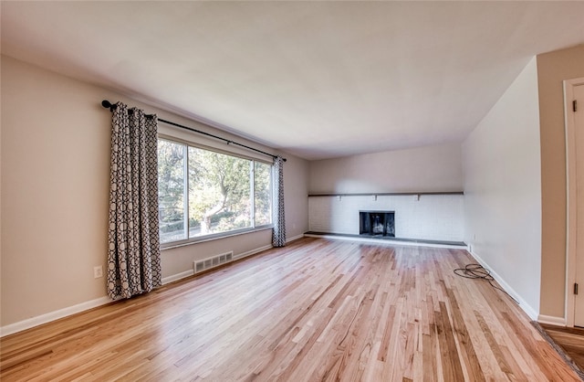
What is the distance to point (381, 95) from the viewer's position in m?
2.60

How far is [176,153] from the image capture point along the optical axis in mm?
3182

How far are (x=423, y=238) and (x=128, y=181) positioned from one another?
5.84m

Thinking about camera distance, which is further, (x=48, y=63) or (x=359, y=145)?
(x=359, y=145)

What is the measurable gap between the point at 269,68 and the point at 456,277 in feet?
11.6

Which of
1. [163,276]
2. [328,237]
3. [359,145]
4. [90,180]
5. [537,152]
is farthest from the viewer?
[328,237]

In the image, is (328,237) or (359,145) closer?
(359,145)

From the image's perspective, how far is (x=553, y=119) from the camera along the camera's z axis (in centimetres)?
182

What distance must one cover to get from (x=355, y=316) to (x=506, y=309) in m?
1.48

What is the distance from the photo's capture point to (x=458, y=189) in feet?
16.6

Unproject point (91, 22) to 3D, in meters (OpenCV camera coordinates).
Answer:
(-1.35, -1.13, 1.47)

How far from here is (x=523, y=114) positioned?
6.95 ft

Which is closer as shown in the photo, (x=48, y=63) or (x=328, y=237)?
(x=48, y=63)

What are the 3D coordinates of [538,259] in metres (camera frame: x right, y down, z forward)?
(2.11, 0.59, 1.87)

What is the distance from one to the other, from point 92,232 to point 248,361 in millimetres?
2109

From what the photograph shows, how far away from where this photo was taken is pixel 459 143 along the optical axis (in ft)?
16.5

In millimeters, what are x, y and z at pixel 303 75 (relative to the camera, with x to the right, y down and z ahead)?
(112, -1131, 2139)

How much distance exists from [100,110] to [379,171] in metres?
5.66

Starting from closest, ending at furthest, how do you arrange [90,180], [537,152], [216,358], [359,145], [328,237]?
[216,358]
[537,152]
[90,180]
[359,145]
[328,237]

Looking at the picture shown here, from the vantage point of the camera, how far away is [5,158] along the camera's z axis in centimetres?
183

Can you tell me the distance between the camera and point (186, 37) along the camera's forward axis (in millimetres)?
1614

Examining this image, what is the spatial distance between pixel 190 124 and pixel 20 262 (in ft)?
7.55

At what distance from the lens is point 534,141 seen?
1919 millimetres
